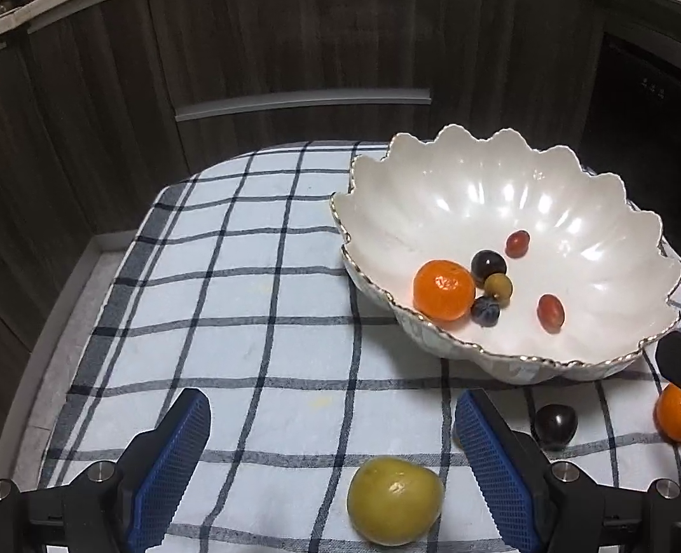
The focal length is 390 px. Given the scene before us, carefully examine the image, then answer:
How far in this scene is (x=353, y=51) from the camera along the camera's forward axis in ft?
2.360

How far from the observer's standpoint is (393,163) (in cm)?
34.5

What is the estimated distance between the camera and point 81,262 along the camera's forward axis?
38.01 inches

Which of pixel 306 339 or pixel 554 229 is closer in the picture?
pixel 306 339

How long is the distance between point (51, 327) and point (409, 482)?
3.354 feet

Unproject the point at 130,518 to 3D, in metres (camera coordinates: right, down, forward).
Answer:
(-0.042, 0.048, 0.058)

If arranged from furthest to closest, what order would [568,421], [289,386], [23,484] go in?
[23,484] > [289,386] > [568,421]

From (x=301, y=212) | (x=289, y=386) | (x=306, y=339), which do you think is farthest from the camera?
(x=301, y=212)

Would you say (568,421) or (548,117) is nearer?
(568,421)

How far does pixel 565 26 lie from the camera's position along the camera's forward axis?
2.082 ft

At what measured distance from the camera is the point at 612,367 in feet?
0.566

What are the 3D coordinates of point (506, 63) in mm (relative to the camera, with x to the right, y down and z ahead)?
(372, -479, 721)

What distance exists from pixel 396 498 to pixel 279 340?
14.7 centimetres

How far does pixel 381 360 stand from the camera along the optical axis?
259mm

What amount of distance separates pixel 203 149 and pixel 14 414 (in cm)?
78.8

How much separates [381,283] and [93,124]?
2.967 feet

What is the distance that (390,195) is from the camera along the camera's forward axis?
33.9 cm

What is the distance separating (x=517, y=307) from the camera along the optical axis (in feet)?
0.911

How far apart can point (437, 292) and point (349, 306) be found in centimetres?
7.2

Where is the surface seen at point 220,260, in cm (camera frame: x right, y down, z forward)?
(-10.6, -1.4, 33.1)

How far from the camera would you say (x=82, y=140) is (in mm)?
801

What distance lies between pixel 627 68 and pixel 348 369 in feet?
2.731

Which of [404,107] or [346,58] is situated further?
[404,107]
